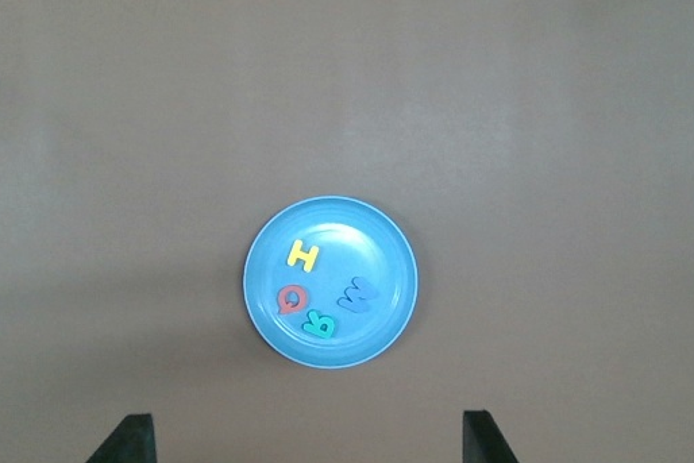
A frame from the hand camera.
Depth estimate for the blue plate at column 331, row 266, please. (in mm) It's 610 millimetres away.
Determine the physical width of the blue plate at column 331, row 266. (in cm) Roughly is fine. Roughly 20 centimetres.
